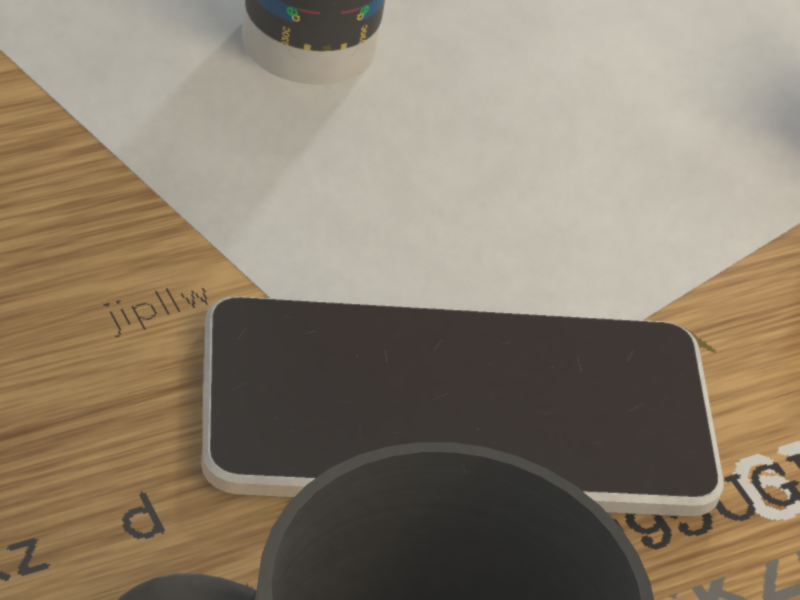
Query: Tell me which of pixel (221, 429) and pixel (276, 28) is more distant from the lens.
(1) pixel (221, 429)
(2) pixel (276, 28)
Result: 2
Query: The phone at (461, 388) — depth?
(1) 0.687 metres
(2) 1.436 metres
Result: 1
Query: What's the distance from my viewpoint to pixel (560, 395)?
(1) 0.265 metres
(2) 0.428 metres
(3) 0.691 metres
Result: 3
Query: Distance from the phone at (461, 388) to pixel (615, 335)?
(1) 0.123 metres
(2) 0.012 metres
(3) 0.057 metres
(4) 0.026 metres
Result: 3
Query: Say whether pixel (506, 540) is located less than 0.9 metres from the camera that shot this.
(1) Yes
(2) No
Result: 1
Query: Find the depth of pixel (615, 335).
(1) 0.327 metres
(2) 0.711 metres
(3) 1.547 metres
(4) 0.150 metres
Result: 2
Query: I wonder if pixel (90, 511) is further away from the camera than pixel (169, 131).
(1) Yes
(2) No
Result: 2
